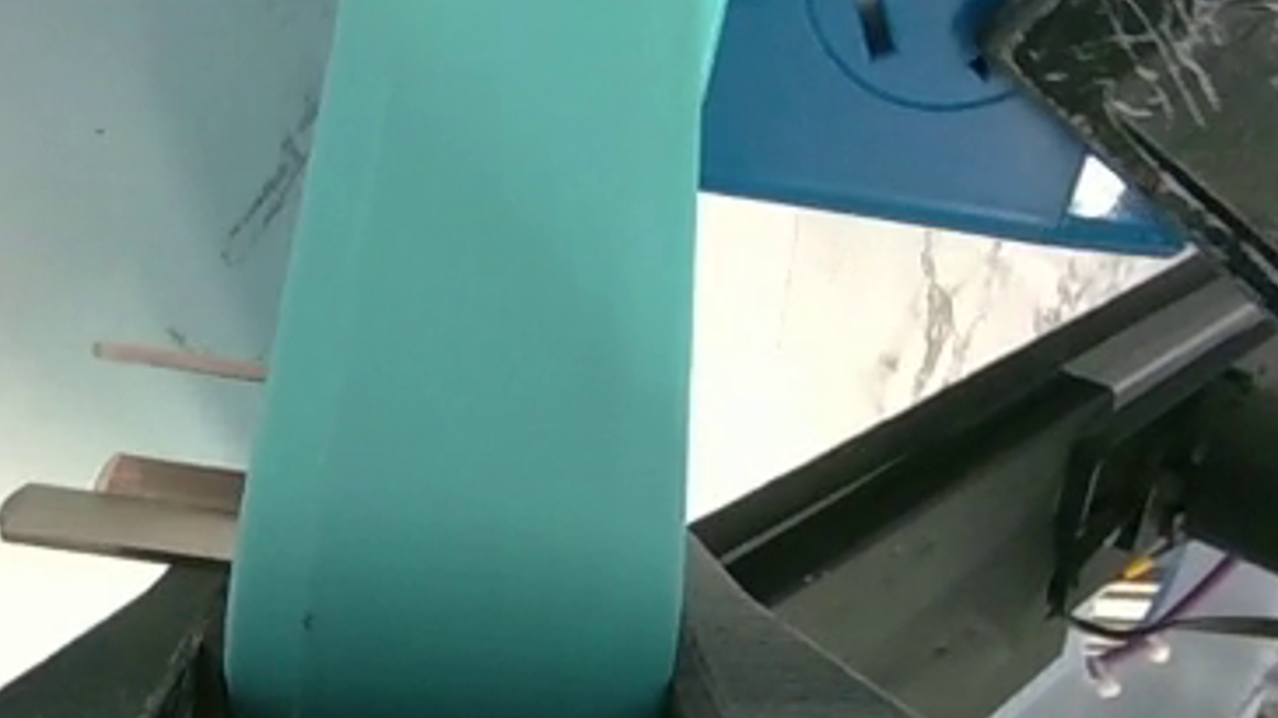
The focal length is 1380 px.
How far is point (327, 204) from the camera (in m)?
0.101
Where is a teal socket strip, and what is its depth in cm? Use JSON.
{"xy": [456, 593], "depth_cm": 9.1}
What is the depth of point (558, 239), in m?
0.102
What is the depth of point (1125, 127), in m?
0.132
